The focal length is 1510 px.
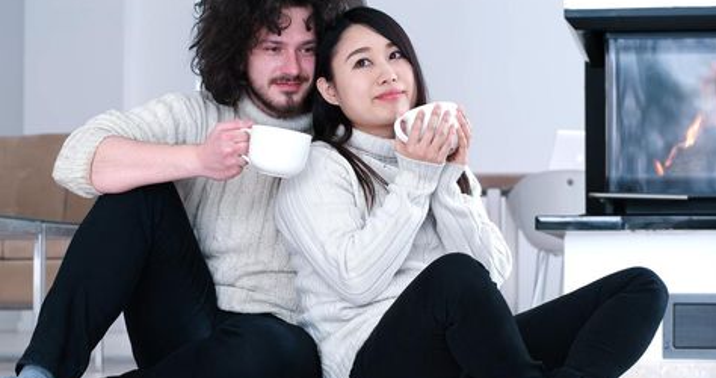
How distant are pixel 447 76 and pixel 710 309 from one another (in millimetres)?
4023

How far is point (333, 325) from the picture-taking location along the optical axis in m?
2.14

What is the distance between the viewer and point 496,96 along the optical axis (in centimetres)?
765

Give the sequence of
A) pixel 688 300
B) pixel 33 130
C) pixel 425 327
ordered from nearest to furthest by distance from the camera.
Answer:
1. pixel 425 327
2. pixel 688 300
3. pixel 33 130

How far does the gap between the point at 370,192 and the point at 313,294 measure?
0.17 meters

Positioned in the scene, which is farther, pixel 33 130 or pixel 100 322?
pixel 33 130

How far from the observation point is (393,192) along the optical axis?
6.67ft

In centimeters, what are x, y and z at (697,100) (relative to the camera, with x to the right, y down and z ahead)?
(91, -24, 403)

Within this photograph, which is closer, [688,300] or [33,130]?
[688,300]

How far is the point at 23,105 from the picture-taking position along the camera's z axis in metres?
8.17

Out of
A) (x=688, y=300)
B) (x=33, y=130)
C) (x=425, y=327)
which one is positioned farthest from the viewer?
(x=33, y=130)

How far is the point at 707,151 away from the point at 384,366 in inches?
85.2

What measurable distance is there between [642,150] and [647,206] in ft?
0.54

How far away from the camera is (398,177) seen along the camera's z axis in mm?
2039

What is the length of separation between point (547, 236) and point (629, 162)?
1.63 meters

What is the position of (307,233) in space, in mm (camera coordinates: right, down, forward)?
(-69, 61, 2071)

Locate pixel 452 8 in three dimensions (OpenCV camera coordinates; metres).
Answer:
(0.49, -0.93, 7.75)

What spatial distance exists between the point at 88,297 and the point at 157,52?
19.5 ft

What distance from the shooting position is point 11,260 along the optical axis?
463cm

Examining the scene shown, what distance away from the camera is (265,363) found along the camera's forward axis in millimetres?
2105

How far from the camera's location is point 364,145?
7.24 ft

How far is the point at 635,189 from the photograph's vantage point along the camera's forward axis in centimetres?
400

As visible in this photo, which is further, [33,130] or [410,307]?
[33,130]
